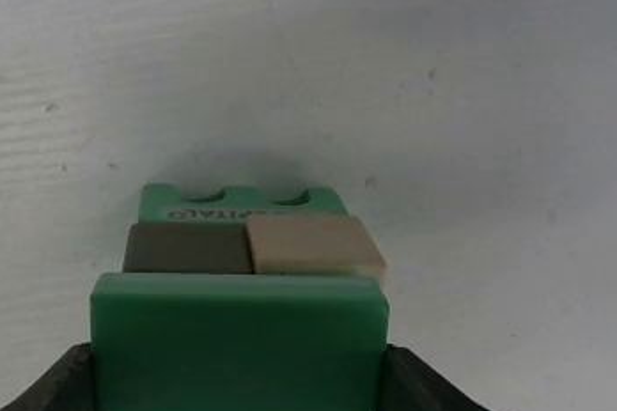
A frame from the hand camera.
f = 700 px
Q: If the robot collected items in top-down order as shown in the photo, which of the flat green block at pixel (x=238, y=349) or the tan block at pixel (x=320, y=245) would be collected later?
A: The flat green block.
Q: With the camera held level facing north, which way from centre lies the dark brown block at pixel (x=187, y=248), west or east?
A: West.
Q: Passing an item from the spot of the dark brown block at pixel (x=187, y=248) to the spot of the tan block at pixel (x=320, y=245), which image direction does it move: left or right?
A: Right.
